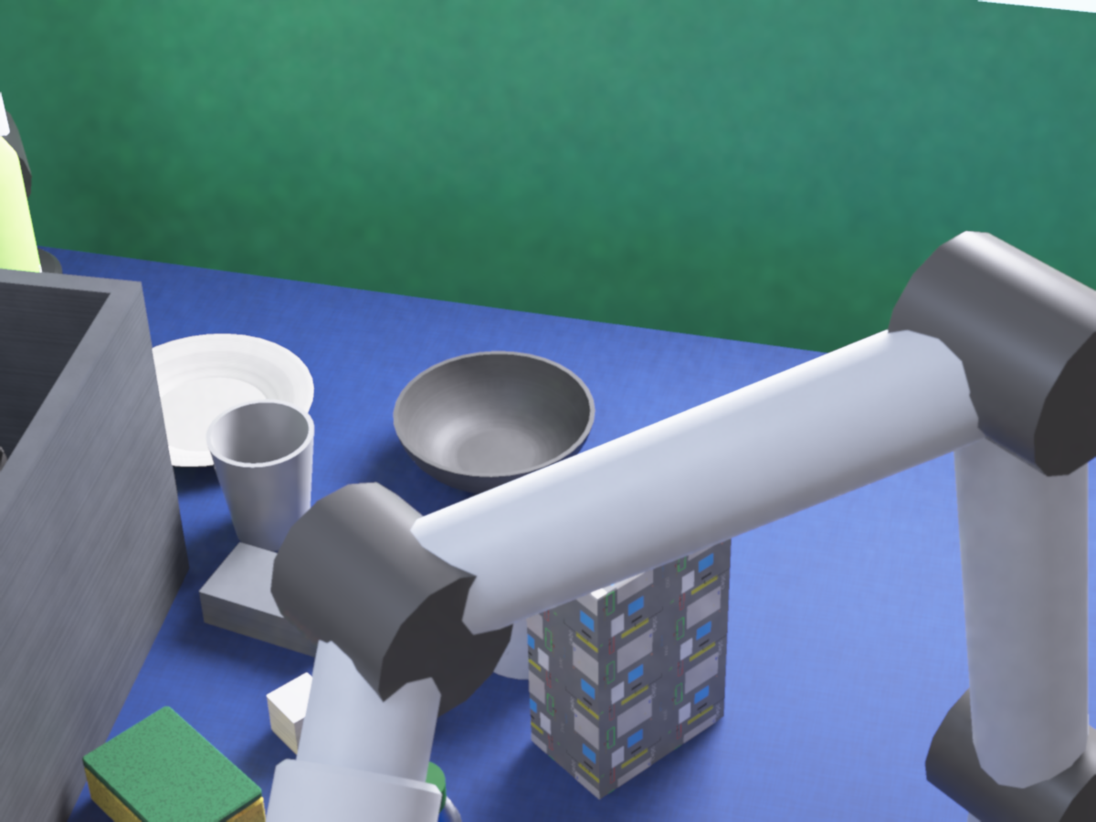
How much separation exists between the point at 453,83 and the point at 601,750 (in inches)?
23.17

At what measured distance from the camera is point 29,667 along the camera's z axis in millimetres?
1116

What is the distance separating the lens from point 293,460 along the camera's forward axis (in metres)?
1.317

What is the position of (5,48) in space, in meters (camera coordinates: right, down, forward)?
(-0.419, -0.279, 1.652)

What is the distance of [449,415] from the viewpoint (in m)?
1.449

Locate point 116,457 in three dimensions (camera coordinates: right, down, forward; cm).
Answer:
(-24.3, 2.6, 120.7)

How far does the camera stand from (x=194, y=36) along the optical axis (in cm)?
160.0

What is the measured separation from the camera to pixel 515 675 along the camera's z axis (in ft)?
4.163

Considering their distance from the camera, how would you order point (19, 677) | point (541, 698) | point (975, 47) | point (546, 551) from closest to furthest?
1. point (546, 551)
2. point (19, 677)
3. point (541, 698)
4. point (975, 47)

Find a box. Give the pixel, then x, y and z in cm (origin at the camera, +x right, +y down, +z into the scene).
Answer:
[631, 669], at (4.5, 13.9, 115.2)

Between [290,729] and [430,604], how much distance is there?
0.418 meters

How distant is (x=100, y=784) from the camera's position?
3.864ft

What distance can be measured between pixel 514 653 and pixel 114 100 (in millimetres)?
636

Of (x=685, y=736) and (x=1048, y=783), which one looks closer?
(x=1048, y=783)

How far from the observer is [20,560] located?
42.90 inches

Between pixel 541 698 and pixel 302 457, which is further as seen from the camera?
pixel 302 457

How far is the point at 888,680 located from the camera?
126.2cm

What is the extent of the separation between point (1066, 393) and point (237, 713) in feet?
2.054
